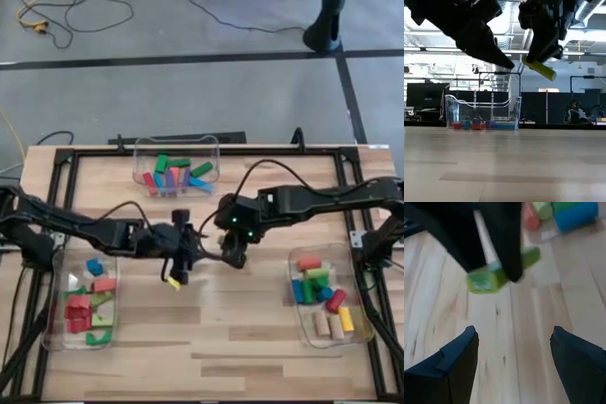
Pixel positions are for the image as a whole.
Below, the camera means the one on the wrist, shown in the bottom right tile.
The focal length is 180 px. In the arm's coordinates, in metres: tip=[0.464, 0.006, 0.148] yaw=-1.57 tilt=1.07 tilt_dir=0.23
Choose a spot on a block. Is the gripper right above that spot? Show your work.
Block: at (487, 278)
Going straight down, the gripper lands at: (552, 389)
Error right in the picture: about -0.008 m
Error up in the picture: about 0.032 m
Picture right, in the arm's axes = (cos(yaw), sin(yaw)) = (cos(-1.57), sin(-1.57)) = (0.001, -1.000)
Picture up, in the arm's axes = (-sin(yaw), cos(yaw)) = (1.000, 0.001)
Move = error right * picture right + error up * picture up = -0.008 * (0.001, -1.000) + 0.032 * (1.000, 0.001) = (0.032, 0.008) m
New position = tip + move = (0.464, 0.006) + (0.032, 0.008) = (0.496, 0.014) m
Length of the move = sqrt(0.032^2 + 0.008^2) = 0.033 m
Lined up (within 0.02 m)? 0.033 >= 0.02, so no
